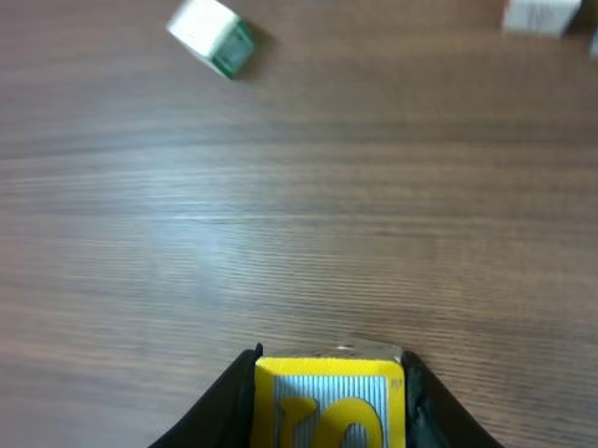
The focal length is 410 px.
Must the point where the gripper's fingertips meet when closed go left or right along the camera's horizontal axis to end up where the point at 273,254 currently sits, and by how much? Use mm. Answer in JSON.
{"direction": "left", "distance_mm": 22}

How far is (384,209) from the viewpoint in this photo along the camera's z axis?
0.228 m

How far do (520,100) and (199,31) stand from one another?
18.8 cm

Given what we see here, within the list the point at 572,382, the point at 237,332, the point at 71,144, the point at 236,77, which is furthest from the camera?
the point at 71,144

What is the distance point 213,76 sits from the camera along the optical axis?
268 mm

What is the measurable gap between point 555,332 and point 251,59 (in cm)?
23.9

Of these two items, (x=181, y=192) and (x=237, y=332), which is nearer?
(x=237, y=332)

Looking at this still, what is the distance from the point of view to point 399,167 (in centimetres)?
22.9

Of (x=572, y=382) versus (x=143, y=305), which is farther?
(x=143, y=305)

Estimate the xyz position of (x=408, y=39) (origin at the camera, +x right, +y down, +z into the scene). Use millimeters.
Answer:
(65, -111, 236)

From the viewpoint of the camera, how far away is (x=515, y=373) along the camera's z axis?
0.200 metres

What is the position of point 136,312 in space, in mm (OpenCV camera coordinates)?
(-102, 56, 263)

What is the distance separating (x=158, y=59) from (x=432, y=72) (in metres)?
0.182

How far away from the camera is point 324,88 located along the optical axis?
246 mm

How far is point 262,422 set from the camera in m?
0.077

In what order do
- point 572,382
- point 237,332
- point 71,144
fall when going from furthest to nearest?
1. point 71,144
2. point 237,332
3. point 572,382

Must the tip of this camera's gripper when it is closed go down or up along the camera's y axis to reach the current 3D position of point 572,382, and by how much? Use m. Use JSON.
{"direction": "down", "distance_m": 0.046}

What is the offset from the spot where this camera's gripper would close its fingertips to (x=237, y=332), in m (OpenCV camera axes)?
(-0.043, 0.030, 0.149)

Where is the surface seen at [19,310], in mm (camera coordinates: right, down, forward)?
(-189, 59, 287)

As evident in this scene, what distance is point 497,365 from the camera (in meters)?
0.203

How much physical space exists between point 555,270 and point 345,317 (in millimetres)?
114

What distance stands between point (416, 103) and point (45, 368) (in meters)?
0.290

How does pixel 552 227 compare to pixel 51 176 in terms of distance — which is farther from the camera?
pixel 51 176

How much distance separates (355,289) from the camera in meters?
0.228

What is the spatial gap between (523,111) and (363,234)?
0.112 metres

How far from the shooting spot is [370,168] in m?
0.233

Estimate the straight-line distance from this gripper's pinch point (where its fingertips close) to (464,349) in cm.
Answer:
14.3
